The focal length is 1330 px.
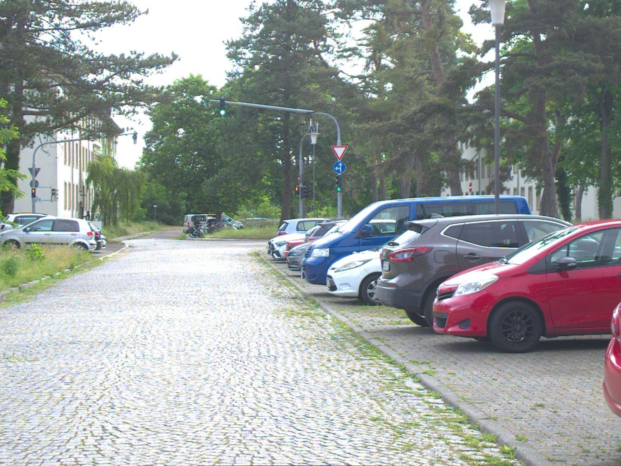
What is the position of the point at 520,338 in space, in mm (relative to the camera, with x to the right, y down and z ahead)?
(2372, 1189, 15084)

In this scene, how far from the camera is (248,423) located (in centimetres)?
969

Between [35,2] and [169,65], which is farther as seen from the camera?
[169,65]

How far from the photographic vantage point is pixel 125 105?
6790cm

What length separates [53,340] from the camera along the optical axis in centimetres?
1621

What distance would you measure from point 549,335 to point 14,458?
822cm

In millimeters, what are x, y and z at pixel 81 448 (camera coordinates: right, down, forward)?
(-1479, 1385, 8579)

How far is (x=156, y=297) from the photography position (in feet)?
80.6

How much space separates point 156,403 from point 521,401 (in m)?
3.13

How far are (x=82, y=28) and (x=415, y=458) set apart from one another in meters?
64.8

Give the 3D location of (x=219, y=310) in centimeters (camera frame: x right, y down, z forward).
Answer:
(-150, 128, 2189)

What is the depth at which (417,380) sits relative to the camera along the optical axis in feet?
43.3

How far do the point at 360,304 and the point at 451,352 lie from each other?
864 centimetres

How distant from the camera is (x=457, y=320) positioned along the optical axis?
15350 millimetres

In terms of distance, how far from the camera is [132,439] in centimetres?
895

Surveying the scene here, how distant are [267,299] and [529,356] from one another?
1095 cm

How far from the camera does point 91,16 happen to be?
2671 inches

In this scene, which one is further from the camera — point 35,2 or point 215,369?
point 35,2

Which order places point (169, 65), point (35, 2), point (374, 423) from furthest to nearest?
1. point (169, 65)
2. point (35, 2)
3. point (374, 423)

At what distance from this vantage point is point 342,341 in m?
17.4

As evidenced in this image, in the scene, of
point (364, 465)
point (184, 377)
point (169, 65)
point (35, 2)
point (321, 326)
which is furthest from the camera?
point (169, 65)

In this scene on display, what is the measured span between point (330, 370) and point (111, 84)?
2282 inches

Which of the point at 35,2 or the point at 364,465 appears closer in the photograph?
the point at 364,465
